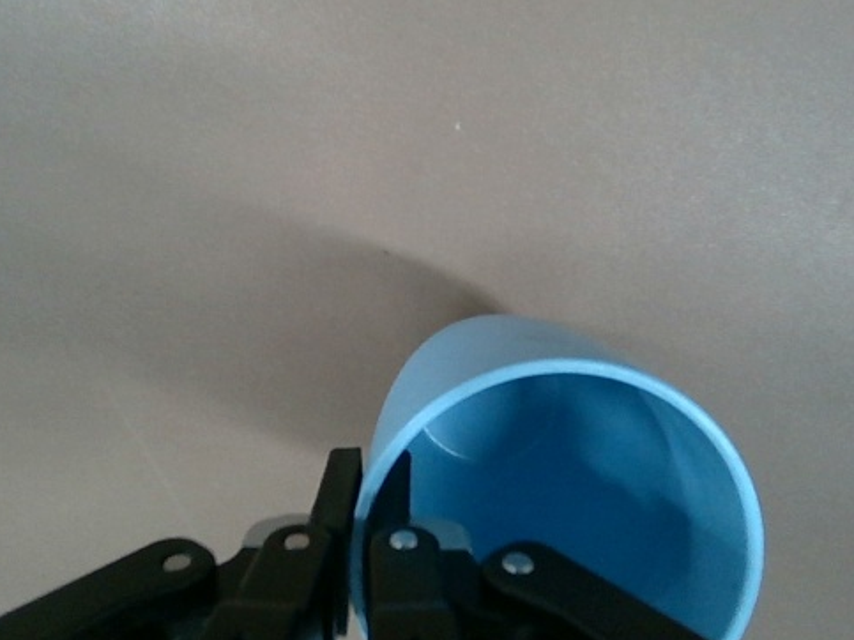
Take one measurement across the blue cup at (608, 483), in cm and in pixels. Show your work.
Physical size ≈ 7.4 cm
Endpoints: (367, 474), (754, 489)
Size in pixels = √((754 - 367)² + (489 - 474)²) = 387 px
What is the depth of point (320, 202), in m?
0.223
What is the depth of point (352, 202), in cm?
22.3
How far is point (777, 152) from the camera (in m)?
0.214
